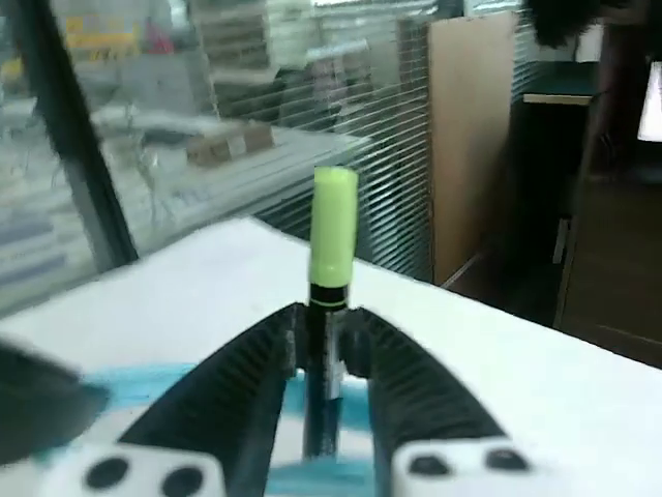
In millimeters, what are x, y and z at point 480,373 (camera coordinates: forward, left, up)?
(416, -125, -111)

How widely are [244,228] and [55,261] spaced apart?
28.5cm

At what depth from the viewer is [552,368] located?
41.8 centimetres

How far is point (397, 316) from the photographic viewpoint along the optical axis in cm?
49.1

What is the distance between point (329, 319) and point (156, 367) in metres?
0.361

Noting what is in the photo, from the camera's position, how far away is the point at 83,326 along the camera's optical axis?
50.2cm

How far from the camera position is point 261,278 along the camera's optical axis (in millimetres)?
569

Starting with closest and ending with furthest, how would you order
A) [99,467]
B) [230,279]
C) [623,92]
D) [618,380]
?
[99,467], [618,380], [230,279], [623,92]

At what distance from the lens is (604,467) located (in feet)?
1.089

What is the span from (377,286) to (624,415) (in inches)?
10.46

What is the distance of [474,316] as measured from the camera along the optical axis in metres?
0.487

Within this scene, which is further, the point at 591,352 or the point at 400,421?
the point at 591,352

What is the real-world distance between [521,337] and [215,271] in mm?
363

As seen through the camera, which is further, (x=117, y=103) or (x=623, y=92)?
(x=623, y=92)

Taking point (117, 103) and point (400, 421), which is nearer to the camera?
point (400, 421)

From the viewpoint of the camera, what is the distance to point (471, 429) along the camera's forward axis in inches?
3.40

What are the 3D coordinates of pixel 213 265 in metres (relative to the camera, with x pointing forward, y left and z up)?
(0.601, 0.163, -0.022)

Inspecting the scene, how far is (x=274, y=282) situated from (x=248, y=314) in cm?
6.4

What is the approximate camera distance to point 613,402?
0.382m

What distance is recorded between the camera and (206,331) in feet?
1.588

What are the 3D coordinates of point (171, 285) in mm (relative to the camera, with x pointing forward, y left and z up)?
(566, 204, -44)

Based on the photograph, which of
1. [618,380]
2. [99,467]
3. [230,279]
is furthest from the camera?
[230,279]

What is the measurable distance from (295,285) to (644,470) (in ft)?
1.206
